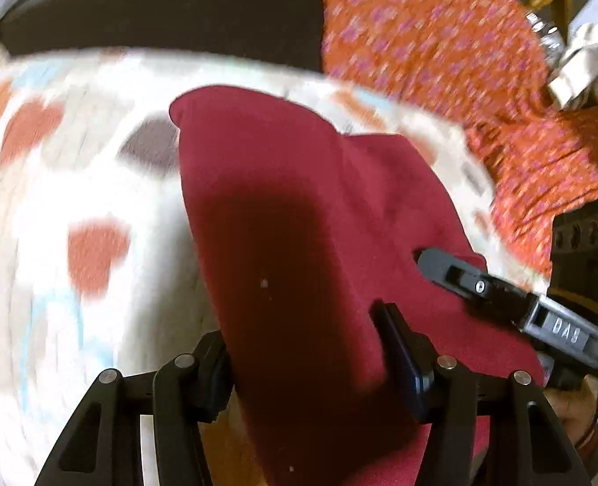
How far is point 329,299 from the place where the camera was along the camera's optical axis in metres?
0.109

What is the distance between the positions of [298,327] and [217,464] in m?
0.127

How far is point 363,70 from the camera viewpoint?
422 mm

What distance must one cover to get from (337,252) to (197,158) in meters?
0.084

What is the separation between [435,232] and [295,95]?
0.292 metres

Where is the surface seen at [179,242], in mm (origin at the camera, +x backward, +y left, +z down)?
(-201, 94, -1)

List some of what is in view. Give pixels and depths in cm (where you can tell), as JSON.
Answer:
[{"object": "dark cushion", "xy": [162, 2]}, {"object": "heart-print quilt", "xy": [51, 184]}, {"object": "dark red garment", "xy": [299, 229], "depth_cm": 12.3}]

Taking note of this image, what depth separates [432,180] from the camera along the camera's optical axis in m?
0.182

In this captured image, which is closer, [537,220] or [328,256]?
[328,256]

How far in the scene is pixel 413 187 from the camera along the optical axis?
0.578 ft

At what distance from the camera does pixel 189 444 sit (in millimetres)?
50

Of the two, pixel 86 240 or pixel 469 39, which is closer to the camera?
pixel 86 240

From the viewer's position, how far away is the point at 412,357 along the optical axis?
0.264 feet

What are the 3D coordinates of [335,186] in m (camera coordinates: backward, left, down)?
(-0.148, -0.020, -0.031)

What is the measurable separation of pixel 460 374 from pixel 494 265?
435 mm

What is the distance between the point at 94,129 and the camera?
20.0cm

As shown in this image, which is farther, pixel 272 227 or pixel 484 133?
pixel 484 133

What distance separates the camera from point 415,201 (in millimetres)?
170
